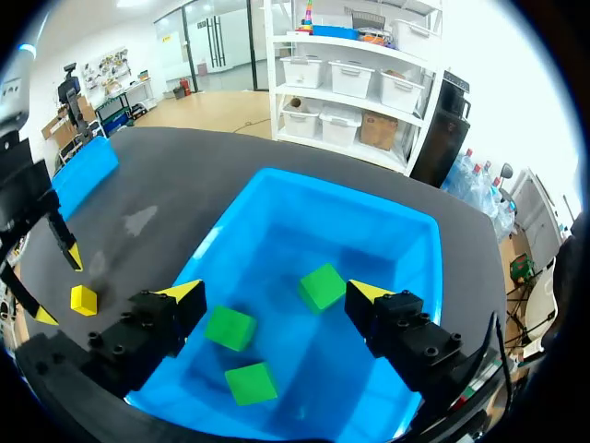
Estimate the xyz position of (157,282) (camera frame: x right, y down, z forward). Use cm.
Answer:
(-14.1, 7.5, 17.5)

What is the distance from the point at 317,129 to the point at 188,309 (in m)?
1.543

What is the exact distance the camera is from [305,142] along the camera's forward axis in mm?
1444

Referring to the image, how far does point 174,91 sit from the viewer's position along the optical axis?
2860 mm

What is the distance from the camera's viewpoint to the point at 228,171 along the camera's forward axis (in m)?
0.289

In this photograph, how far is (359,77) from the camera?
923mm

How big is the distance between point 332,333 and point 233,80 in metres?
3.770

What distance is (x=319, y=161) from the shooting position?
29.8 cm

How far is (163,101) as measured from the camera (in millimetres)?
3213

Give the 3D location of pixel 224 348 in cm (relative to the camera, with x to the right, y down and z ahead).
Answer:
(-5.2, 11.7, 13.7)

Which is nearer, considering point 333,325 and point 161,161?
point 333,325

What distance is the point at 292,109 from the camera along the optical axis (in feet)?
4.188

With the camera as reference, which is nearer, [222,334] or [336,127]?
[222,334]

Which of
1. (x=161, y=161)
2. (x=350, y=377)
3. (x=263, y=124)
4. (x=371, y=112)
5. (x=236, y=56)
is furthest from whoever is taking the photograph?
(x=236, y=56)

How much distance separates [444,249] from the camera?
7.44 inches

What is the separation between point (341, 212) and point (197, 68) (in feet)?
13.867

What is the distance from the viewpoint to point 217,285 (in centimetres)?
14.7

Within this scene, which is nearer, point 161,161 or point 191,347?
point 191,347

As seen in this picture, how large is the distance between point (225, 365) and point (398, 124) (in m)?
1.661

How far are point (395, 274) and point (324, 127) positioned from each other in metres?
1.336

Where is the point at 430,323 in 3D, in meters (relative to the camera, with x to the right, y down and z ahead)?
(0.059, 0.043, 0.052)

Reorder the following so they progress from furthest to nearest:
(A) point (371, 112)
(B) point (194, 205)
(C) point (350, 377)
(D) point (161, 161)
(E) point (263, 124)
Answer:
(E) point (263, 124), (A) point (371, 112), (D) point (161, 161), (B) point (194, 205), (C) point (350, 377)

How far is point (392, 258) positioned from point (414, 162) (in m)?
1.347
